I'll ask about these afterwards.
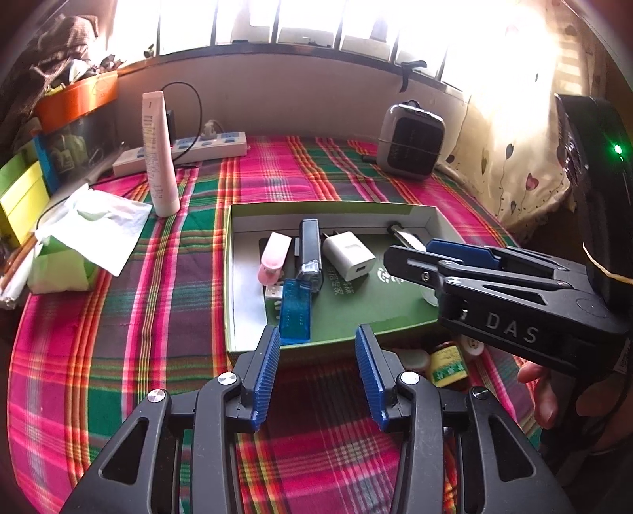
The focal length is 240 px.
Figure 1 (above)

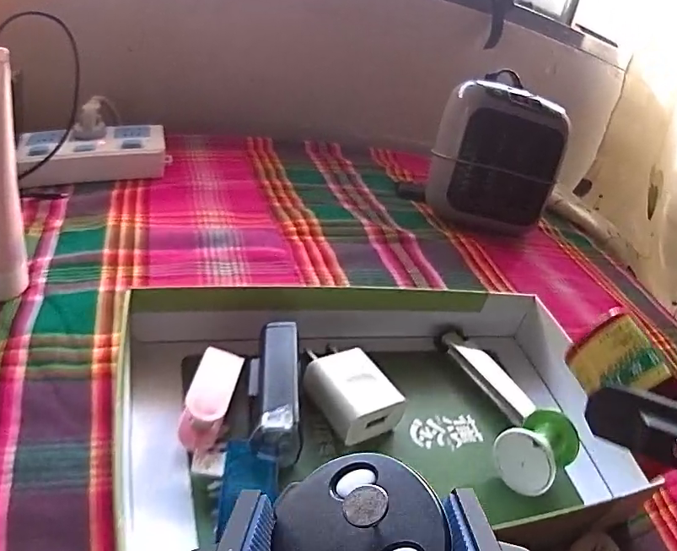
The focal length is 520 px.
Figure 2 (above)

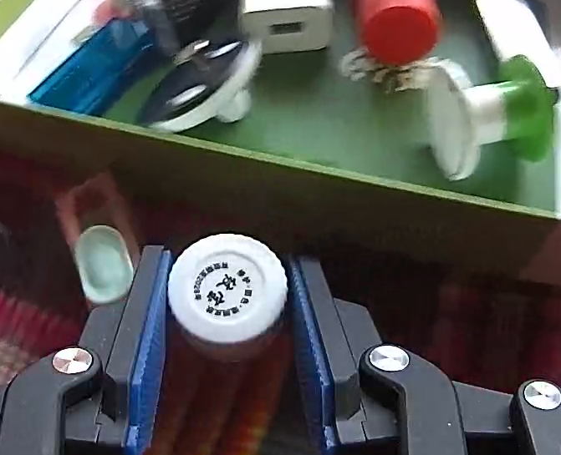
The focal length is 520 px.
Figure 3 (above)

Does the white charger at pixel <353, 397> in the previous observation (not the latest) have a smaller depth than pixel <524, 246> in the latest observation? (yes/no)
no
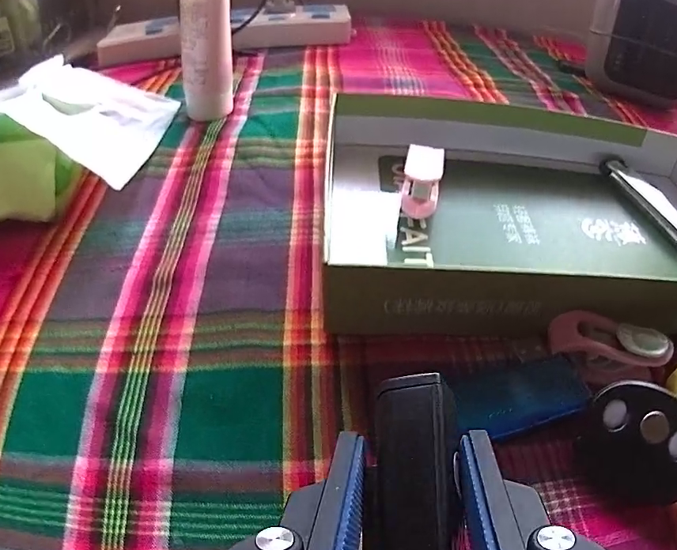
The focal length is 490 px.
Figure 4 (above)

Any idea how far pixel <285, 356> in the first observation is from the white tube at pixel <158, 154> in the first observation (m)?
0.227 meters
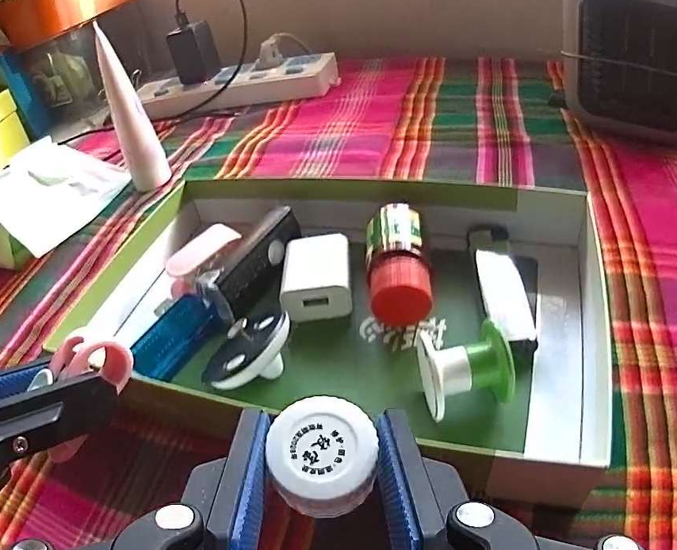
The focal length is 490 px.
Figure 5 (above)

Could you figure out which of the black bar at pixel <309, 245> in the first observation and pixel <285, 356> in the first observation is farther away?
the black bar at pixel <309, 245> in the first observation
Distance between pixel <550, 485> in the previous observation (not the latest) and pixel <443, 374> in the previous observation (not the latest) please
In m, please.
0.056 meters
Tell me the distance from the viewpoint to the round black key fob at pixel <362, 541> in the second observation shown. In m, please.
0.100 meters
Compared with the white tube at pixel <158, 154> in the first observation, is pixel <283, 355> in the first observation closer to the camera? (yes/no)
yes
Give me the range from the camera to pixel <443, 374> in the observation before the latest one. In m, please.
0.173 meters
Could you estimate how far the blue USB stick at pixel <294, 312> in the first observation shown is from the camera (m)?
0.171 meters
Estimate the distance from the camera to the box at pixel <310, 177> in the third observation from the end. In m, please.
0.119 meters
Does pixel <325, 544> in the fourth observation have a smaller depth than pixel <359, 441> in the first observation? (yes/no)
yes
